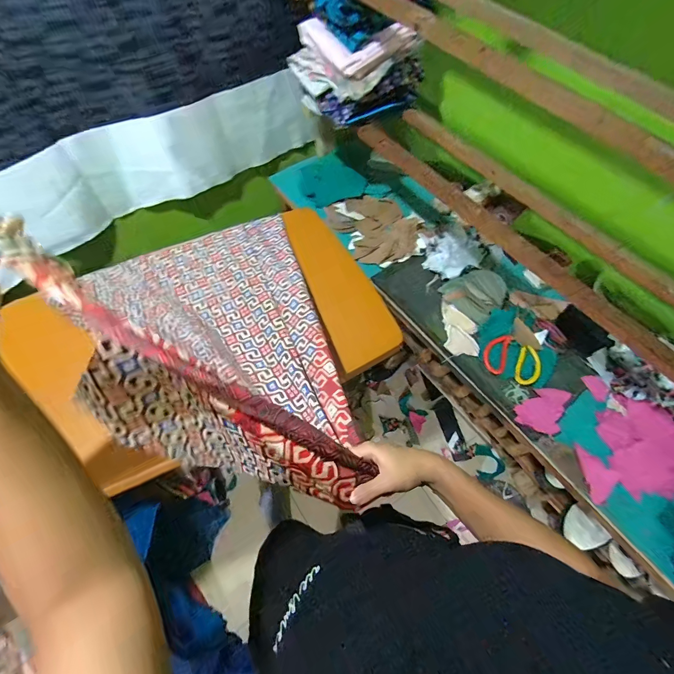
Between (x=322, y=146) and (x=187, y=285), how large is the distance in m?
0.70

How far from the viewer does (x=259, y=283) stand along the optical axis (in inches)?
30.06

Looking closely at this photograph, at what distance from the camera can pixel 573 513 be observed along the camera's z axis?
33.04 inches

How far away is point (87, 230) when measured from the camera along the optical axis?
0.95 metres

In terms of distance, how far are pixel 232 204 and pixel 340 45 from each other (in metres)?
0.59

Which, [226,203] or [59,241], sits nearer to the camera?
[59,241]

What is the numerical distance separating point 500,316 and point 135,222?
112.4cm

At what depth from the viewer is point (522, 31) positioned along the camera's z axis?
2.157ft

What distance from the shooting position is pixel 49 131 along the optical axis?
76.3 cm

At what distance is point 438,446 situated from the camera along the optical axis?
133.2 centimetres

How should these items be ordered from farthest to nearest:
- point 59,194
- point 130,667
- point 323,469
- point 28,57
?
point 59,194, point 28,57, point 323,469, point 130,667

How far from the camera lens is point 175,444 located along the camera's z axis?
45.3cm

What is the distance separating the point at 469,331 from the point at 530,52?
0.57 m

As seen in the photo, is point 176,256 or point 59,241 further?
point 59,241

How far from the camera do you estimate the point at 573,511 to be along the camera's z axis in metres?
0.84

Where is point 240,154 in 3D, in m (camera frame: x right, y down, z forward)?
(-0.309, -0.586, 1.105)

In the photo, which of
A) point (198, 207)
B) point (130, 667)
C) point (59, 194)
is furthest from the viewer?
point (198, 207)

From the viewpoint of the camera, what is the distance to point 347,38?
0.77 meters

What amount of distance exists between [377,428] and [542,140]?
3.459 feet

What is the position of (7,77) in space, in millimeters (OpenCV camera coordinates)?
(-629, -496, 657)

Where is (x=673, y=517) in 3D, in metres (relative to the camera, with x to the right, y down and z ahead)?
(0.657, 0.352, 0.672)

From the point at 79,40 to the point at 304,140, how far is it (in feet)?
2.04

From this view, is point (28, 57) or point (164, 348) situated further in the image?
point (28, 57)
